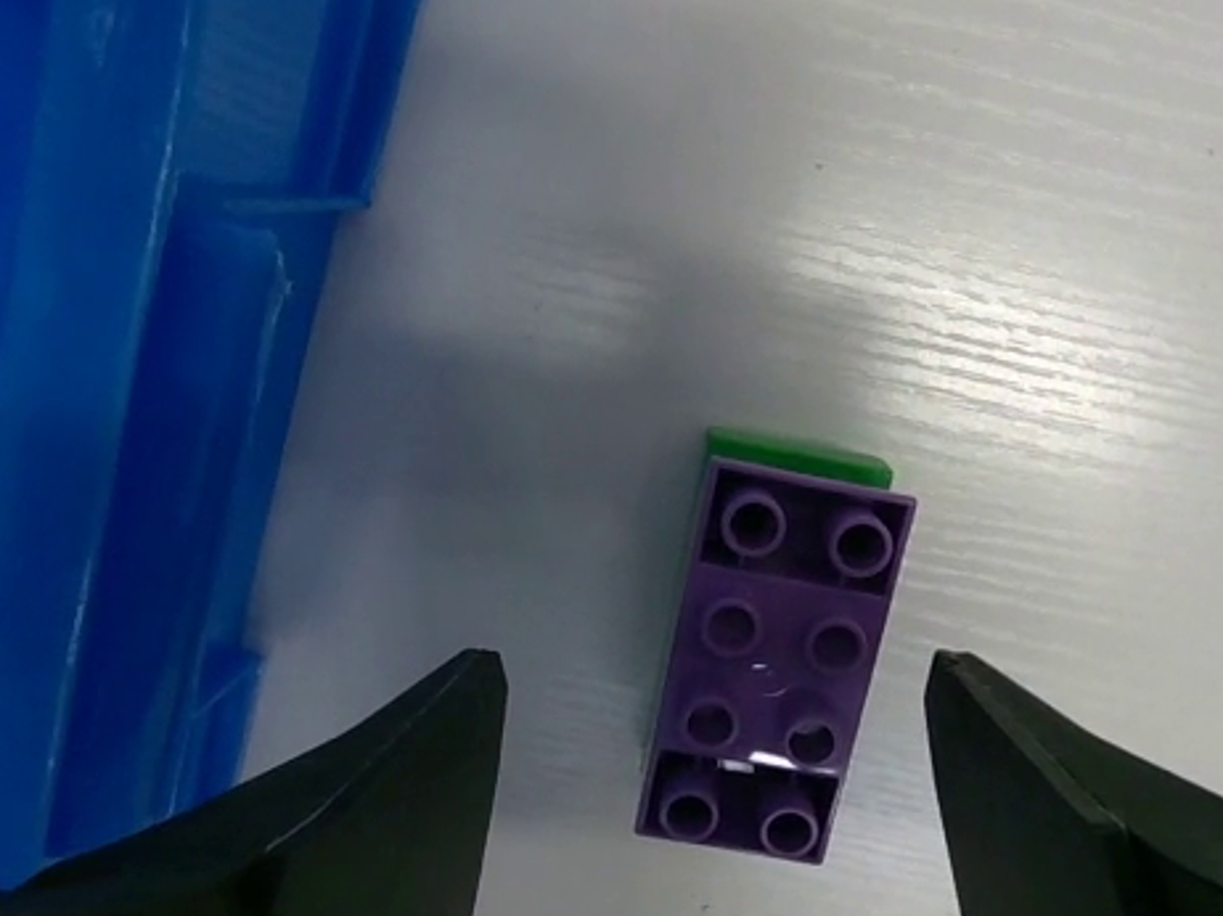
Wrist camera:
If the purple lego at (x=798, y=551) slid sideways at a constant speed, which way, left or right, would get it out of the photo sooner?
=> Right.
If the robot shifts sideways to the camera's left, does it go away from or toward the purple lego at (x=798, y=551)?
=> Away from.
